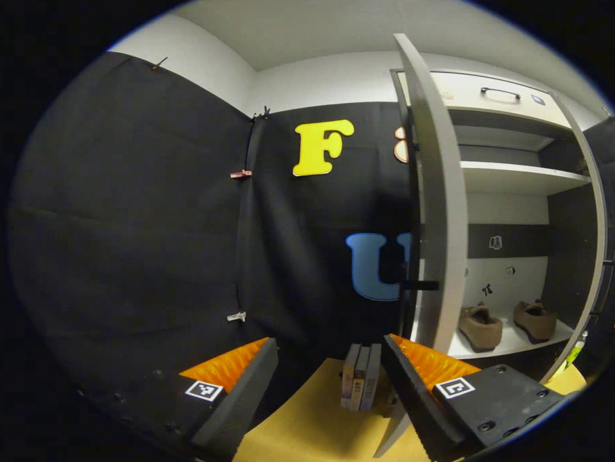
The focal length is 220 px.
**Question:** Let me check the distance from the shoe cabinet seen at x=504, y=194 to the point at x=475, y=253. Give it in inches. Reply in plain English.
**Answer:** Looks like 9.7 inches.

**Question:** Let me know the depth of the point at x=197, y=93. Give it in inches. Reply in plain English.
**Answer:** Its depth is about 27.5 inches.

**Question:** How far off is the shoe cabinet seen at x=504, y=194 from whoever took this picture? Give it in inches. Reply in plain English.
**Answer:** Close to 18.4 inches.

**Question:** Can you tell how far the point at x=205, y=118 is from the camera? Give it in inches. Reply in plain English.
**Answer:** That's 30.2 inches.

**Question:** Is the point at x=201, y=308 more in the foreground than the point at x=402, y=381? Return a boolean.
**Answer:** false

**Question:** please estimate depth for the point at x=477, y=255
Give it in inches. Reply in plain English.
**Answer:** The point at x=477, y=255 sits about 19.9 inches away.

